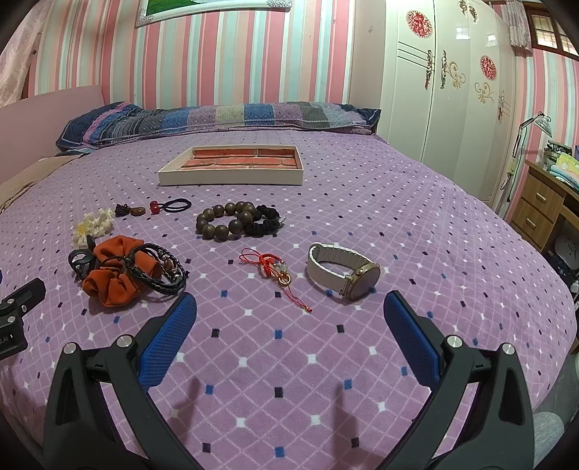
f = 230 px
the point at <239, 415> to the point at <308, 65> straight line (centimeters): 200.5
pixel of the red knotted charm: <276, 270>
shallow tray in view: yep
